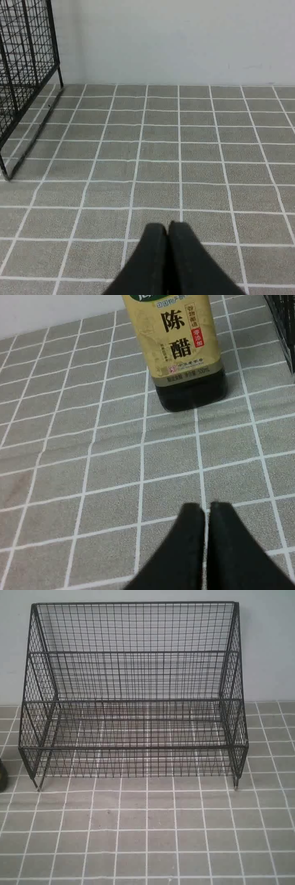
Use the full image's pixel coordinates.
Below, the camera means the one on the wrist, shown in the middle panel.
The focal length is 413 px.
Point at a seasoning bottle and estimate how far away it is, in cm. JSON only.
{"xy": [177, 338], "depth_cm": 33.5}
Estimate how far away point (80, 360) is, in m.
0.486
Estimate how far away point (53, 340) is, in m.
0.541
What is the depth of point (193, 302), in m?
0.321
